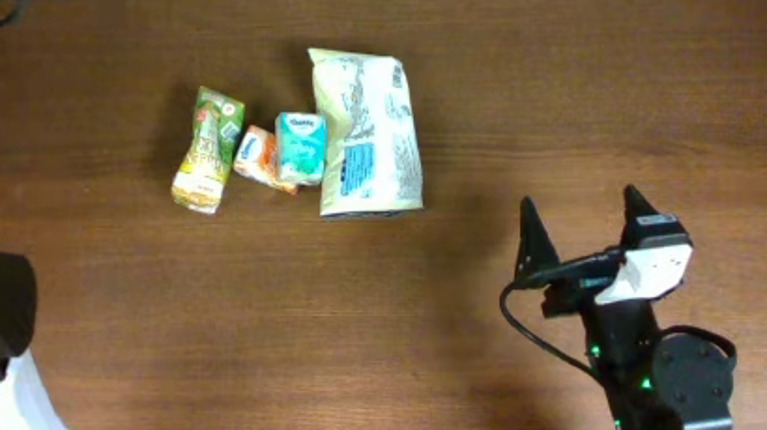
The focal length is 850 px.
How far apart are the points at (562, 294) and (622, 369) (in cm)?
7.2
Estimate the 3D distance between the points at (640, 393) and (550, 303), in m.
0.12
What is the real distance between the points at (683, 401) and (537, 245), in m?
0.17
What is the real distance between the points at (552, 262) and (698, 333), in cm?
12.5
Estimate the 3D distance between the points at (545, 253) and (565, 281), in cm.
2.7
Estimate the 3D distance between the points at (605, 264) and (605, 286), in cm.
1.9
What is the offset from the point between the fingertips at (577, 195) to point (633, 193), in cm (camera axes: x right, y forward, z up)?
4.8, -0.8, 0.2
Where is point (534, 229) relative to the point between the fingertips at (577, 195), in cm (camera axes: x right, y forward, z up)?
-5.0, -4.3, -2.5
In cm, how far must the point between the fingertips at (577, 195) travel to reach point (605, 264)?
8.6
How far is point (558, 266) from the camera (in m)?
0.70
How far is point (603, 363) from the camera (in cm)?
69.1
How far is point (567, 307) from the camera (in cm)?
72.5
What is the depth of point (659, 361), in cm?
60.2
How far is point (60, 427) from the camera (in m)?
0.66
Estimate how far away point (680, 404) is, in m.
0.59
